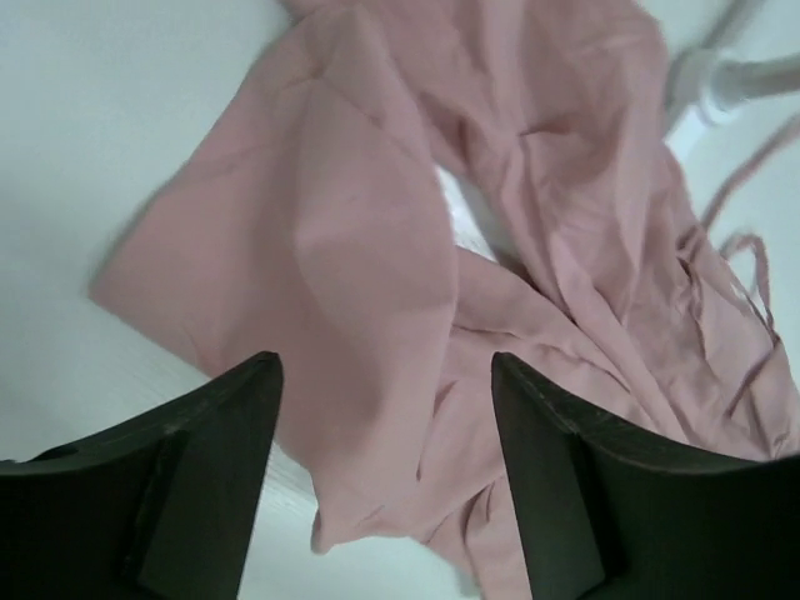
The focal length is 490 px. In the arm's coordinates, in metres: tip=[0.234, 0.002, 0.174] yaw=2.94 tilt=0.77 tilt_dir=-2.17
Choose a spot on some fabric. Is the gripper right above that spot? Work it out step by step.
Fabric: pixel (298, 240)
Going straight down, the gripper lands at: (307, 293)
Offset right in the picture ≈ -0.005 m
Offset up in the picture ≈ 0.030 m
Picture right, in the arm's axes = (cos(yaw), sin(yaw)) = (cos(2.94), sin(2.94)) = (-0.980, 0.200)
Picture up, in the arm's axes = (-sin(yaw), cos(yaw)) = (-0.200, -0.980)
Move = offset right × picture right + offset up × picture up = -0.005 × (-0.980, 0.200) + 0.030 × (-0.200, -0.980) = (-0.001, -0.030) m
Target = tip + move = (0.234, 0.002) + (-0.001, -0.030) = (0.233, -0.028) m
Length of the move = √((-0.001)² + (-0.030)²) = 0.030 m
Lined up (within 0.02 m)? 0.030 ≥ 0.02, so no
